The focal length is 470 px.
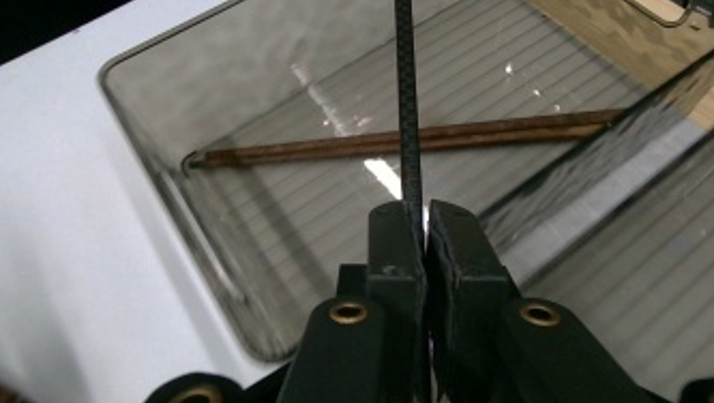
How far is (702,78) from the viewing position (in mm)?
196

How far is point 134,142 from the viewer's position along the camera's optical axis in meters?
0.187

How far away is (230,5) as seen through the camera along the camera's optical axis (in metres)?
0.220

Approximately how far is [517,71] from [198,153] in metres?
0.193

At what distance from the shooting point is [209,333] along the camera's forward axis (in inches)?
8.82

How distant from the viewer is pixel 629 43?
0.264m

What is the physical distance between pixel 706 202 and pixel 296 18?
0.230 metres

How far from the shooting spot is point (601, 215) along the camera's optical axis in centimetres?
22.8

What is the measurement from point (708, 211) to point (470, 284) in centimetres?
22.2

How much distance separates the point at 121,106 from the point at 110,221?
0.083 m

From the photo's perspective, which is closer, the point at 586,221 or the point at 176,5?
the point at 586,221

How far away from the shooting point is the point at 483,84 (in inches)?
10.78

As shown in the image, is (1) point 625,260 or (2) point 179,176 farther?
(2) point 179,176

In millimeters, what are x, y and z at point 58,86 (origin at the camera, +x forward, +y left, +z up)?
(310, 195, 75)

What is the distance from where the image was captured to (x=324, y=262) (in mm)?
233

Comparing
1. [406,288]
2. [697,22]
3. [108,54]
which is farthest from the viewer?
[108,54]

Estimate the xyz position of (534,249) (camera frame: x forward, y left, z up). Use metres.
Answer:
(0.223, -0.086, -0.023)
